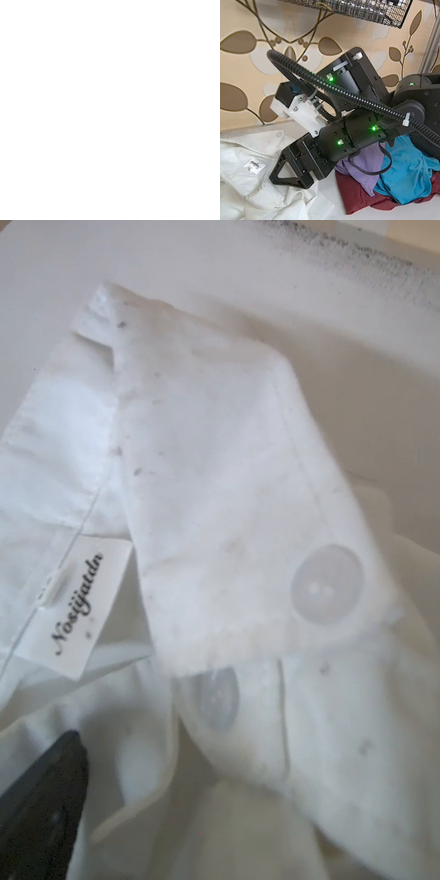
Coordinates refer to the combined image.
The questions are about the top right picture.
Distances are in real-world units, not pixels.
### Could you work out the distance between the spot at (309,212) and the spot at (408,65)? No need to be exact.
~69 centimetres

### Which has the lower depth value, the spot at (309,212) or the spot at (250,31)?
the spot at (309,212)

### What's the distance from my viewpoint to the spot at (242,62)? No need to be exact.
~58 centimetres

